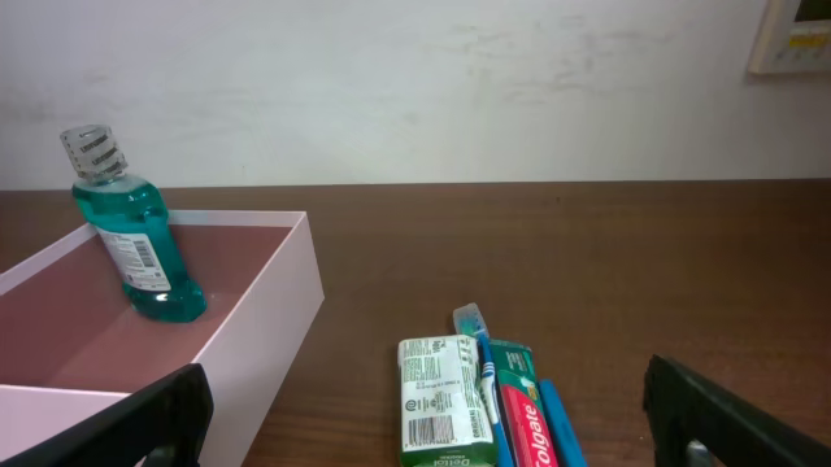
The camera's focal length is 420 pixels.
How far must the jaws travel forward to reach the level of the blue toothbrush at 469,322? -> ~21.2 centimetres.
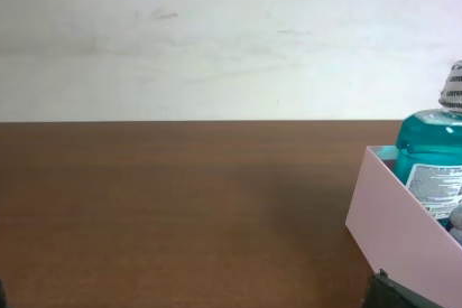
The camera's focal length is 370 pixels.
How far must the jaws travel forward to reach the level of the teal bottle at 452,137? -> ~19.4 centimetres.
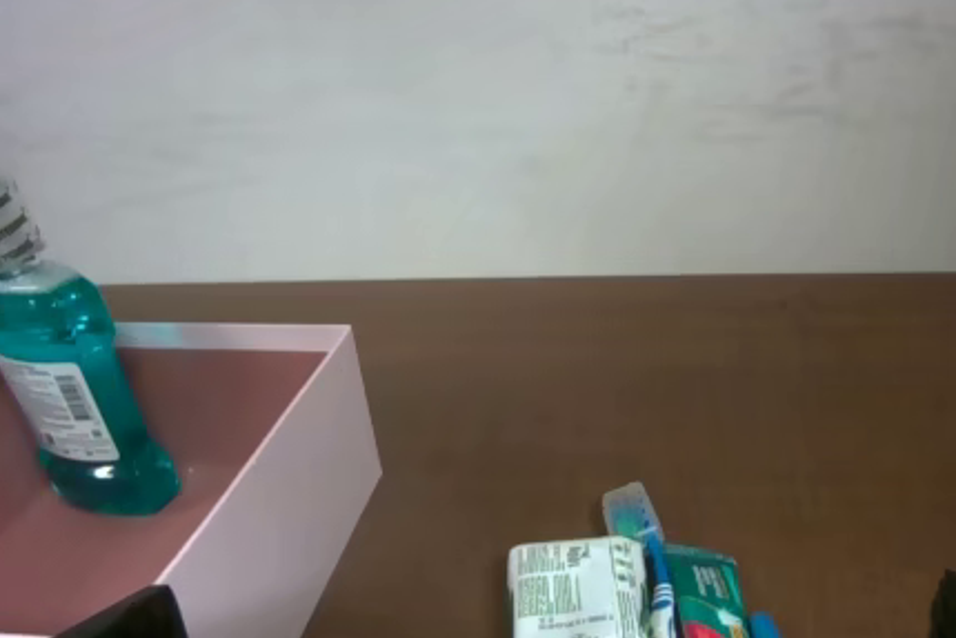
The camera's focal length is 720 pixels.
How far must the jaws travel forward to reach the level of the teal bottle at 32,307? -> ~22.0 centimetres.
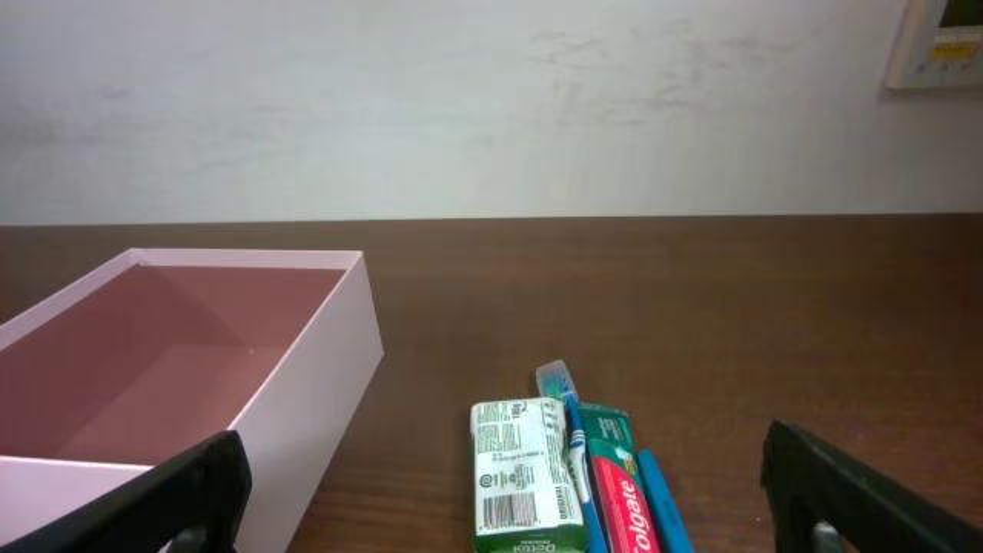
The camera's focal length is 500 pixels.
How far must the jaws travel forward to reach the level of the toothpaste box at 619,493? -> ~11.7 centimetres.
